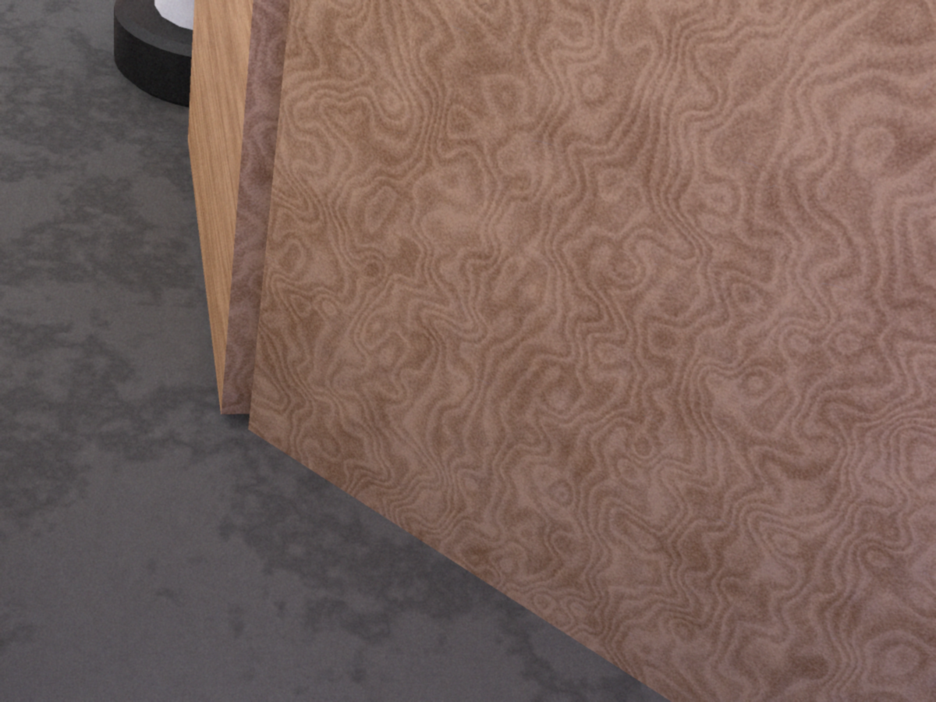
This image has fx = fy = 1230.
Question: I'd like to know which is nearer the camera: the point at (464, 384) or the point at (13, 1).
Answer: the point at (464, 384)

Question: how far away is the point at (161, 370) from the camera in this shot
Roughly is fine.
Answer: ~0.48 meters

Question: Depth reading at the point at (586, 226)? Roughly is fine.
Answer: ~0.34 meters

